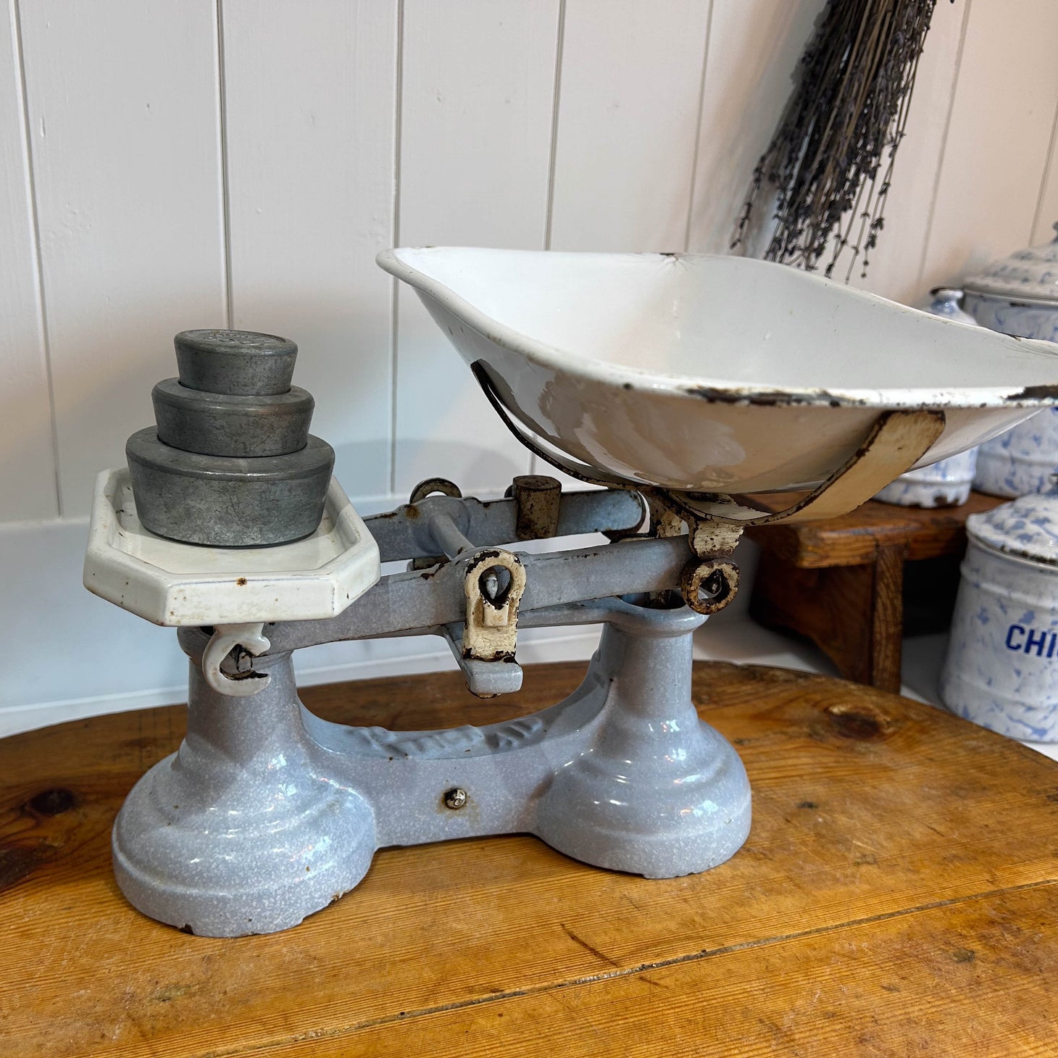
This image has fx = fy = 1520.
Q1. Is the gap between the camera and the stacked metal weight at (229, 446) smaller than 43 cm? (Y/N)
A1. N

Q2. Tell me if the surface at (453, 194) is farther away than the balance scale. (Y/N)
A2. Y

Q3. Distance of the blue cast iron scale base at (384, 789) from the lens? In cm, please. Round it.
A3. approximately 70 cm

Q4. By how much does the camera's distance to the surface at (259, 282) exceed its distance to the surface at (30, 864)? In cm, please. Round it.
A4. approximately 14 cm

